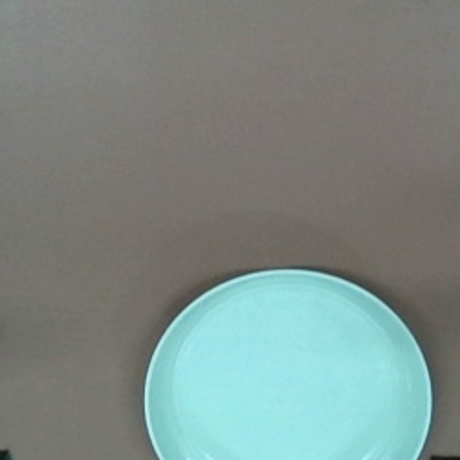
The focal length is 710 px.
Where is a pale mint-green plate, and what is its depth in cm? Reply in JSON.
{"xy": [288, 398], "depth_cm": 50.9}
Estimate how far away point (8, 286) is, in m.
0.50
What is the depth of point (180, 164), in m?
0.48
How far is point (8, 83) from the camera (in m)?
0.47
